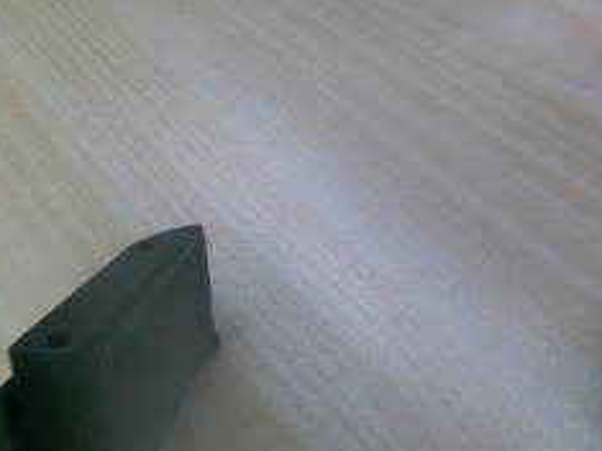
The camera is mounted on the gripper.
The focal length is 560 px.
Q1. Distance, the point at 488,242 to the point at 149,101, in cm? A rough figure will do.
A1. Roughly 8 centimetres in a straight line.

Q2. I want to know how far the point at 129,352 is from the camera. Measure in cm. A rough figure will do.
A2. The depth is 7 centimetres.

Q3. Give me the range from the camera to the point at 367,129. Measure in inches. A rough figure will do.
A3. The point at 367,129 sits about 5 inches away.

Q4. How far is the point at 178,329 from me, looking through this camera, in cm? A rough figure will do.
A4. 8 centimetres or so.

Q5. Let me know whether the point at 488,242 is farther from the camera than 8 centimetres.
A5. Yes.

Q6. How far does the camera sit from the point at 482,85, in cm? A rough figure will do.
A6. The depth is 13 centimetres.

